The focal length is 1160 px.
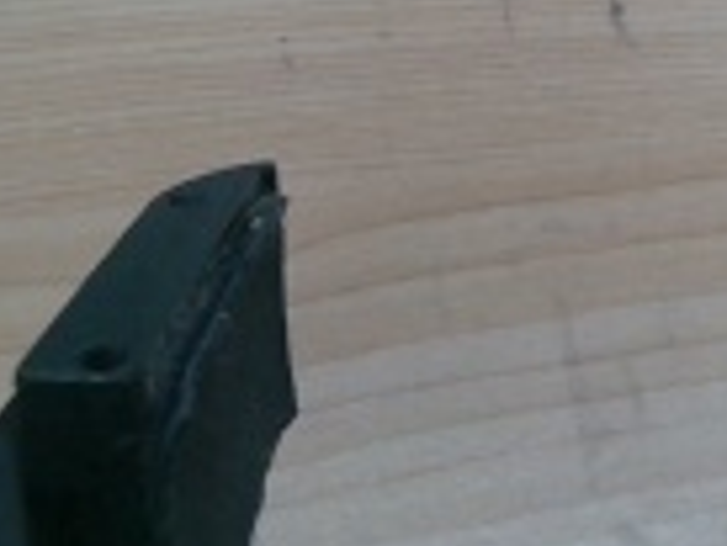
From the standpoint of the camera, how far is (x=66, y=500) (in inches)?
2.93

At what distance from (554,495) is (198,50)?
106 mm

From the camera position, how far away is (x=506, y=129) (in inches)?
7.94

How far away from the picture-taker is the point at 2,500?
0.068 m

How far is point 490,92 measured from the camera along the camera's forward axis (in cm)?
20.6

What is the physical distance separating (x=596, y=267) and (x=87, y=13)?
0.109m

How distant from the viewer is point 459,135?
0.663 feet

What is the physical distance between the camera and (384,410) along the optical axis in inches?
6.94

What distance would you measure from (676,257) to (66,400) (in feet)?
0.438

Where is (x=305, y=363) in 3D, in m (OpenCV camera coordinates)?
(-0.008, 0.014, 0.181)

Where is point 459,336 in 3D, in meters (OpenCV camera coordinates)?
(0.015, 0.010, 0.182)

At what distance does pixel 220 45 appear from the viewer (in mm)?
216

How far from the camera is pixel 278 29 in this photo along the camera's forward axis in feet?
0.714

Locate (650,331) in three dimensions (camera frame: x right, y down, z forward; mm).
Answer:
(45, 9, 179)

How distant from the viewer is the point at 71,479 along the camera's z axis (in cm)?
7.4

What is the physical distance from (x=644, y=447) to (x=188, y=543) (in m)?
0.106
